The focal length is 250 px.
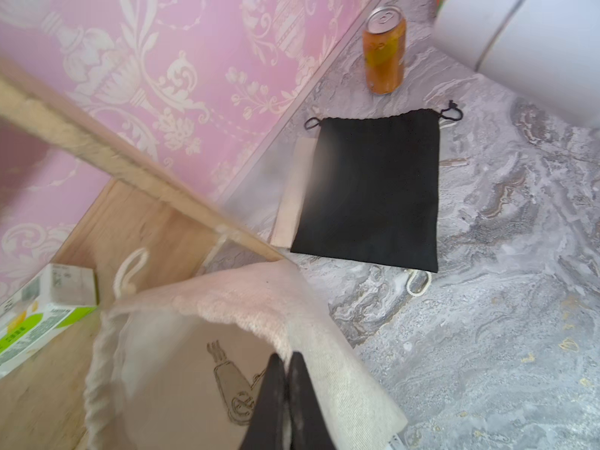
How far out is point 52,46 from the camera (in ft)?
0.835

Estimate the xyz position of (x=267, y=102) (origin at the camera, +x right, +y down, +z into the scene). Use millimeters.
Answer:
(-68, -236, 513)

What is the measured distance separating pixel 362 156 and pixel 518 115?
229 mm

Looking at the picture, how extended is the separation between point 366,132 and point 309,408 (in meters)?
0.439

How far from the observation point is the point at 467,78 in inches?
17.20

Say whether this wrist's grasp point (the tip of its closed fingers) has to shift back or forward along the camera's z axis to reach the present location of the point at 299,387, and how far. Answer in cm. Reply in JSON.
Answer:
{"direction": "back", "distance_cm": 2.1}

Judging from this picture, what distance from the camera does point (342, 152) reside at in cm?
44.6

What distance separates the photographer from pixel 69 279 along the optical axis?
237 mm

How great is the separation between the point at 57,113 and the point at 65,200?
0.322 m

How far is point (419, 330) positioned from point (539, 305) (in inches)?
5.42

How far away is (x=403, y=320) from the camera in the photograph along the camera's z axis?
358 mm

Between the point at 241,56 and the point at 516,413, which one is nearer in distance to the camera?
the point at 516,413

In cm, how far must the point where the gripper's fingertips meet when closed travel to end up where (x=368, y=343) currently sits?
30.4

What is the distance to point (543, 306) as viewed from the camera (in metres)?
0.319

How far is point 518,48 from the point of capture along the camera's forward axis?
0.514 ft

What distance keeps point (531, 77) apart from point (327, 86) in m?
0.420

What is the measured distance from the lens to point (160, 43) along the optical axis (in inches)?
12.82

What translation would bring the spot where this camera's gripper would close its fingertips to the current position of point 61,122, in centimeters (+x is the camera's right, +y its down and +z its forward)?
(-10.1, -9.2, 1.0)

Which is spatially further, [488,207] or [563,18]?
[488,207]

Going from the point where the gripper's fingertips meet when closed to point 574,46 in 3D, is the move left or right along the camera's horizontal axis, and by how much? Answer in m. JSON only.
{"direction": "right", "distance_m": 0.152}

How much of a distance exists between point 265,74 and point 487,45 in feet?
1.299

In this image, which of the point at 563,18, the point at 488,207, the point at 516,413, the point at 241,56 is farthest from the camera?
the point at 241,56

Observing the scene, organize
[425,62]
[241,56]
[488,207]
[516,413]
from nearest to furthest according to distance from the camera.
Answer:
[516,413], [488,207], [241,56], [425,62]

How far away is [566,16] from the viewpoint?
140mm

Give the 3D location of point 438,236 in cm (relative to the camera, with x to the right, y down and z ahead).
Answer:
(19.9, 1.6, 37.7)

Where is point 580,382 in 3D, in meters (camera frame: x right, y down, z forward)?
(0.301, 0.158, 0.291)

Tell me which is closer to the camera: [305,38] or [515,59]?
[515,59]
